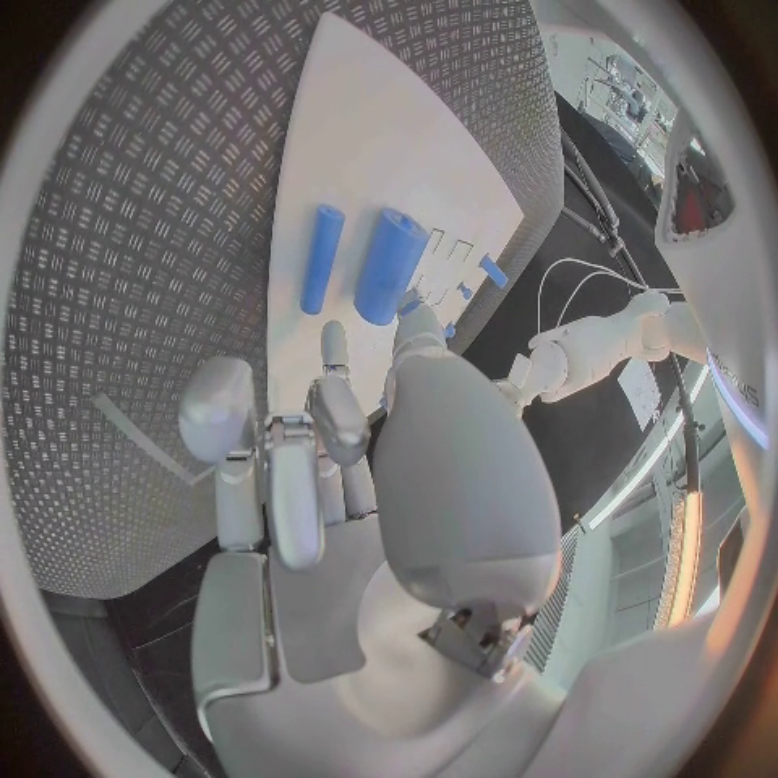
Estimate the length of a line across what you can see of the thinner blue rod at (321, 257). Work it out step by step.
Actual size ≈ 5.1 cm
Edges: (310, 315), (331, 208)
Size in the image = √((331 - 310)² + (315 - 208)²) = 109 px
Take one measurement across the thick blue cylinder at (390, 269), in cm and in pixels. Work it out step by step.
Actual size ≈ 3.3 cm
Edges: (364, 258), (410, 278)
Size in the image = √((410 - 364)² + (278 - 258)²) = 50 px
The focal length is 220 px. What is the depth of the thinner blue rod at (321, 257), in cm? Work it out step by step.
Distance from the camera = focal length × actual size / size in the image = 220 × 5.1 / 109 = 10.3 cm
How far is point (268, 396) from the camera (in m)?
0.173
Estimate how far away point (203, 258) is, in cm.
7.5
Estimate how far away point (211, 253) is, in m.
0.077
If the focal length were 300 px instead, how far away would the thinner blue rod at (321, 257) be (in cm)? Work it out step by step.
Distance from the camera = focal length × actual size / size in the image = 300 × 5.1 / 109 = 14.0 cm
